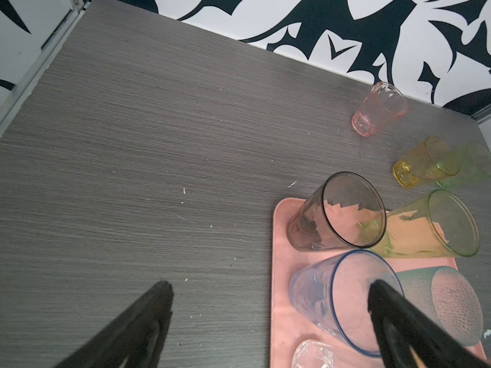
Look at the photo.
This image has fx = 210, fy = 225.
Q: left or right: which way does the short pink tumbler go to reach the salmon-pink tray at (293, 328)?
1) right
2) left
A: 2) left
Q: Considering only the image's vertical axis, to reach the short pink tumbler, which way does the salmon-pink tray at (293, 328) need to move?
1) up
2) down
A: 1) up
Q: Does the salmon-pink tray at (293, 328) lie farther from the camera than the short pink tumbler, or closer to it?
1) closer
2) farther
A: 1) closer
